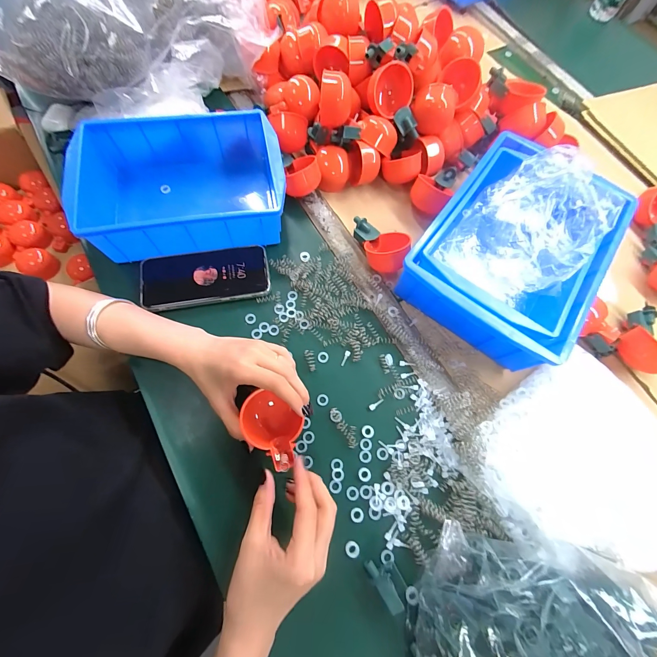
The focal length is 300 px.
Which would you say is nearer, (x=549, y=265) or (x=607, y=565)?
(x=607, y=565)

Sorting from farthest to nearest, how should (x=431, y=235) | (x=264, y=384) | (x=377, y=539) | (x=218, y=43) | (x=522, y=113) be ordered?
(x=522, y=113) > (x=218, y=43) > (x=431, y=235) > (x=377, y=539) > (x=264, y=384)

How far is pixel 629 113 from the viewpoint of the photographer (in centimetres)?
61.7

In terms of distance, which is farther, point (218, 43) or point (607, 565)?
point (218, 43)

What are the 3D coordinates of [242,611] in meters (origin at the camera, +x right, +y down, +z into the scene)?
(-0.067, 0.222, 0.233)

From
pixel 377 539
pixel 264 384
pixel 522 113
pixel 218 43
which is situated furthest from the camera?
pixel 522 113

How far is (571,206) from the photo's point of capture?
403 mm

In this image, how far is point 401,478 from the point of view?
1.128ft

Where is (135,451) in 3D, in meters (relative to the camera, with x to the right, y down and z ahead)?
(-0.218, 0.139, 0.334)

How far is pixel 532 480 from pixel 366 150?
0.48 m

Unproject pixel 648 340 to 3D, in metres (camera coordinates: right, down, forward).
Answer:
(0.417, 0.015, 0.393)

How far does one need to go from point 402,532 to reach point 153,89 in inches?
25.40

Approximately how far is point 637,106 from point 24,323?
3.588 feet

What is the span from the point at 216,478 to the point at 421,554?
24.1cm

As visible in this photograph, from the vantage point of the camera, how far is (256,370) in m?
0.29

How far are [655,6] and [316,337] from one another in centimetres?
243.1

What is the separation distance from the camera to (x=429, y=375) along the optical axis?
1.267 ft

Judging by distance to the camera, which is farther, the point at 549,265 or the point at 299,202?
the point at 299,202

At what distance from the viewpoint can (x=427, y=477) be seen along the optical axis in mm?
346

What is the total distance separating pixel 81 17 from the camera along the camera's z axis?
36.7 centimetres

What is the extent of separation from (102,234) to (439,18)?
57.9 centimetres

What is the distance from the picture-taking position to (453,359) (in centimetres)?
40.1

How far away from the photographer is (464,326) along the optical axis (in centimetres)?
37.9
